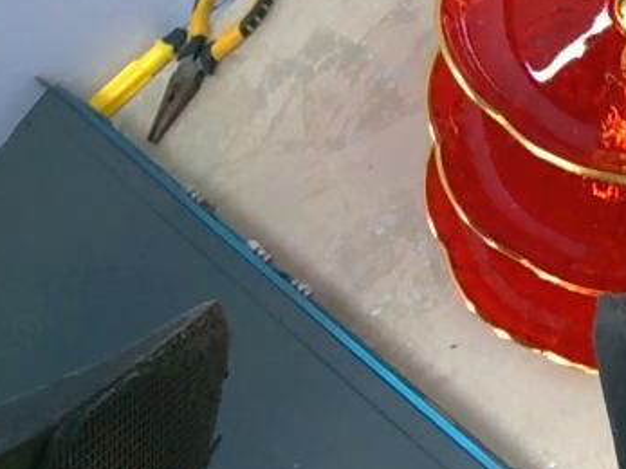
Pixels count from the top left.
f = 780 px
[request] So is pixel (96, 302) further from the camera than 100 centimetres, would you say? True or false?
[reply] false
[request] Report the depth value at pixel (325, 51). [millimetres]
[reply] 584
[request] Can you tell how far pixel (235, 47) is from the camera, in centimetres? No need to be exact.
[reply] 61
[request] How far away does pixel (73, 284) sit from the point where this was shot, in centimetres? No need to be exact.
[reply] 56
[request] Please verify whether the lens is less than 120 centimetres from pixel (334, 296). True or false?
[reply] true
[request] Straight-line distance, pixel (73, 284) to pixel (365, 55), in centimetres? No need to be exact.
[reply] 26
